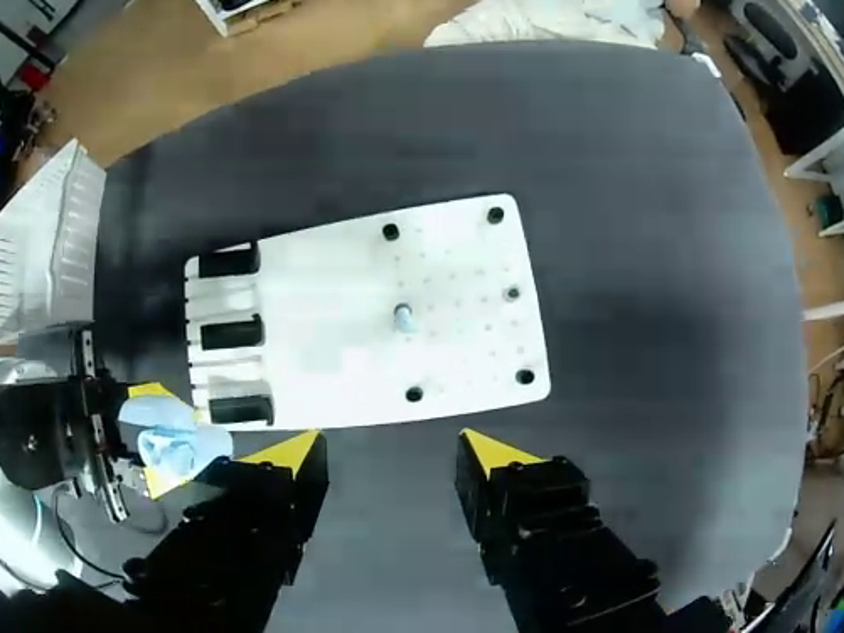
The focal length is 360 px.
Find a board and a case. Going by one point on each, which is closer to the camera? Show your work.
Board: pixel (457, 354), depth ≈ 25.4 cm
Case: pixel (172, 440), depth ≈ 13.6 cm
Compare the depths: 13.6 < 25.4
Closer: case
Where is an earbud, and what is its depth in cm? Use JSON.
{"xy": [403, 319], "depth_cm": 25.5}
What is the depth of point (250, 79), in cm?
123.4
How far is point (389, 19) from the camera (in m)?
1.180
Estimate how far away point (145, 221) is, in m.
0.318
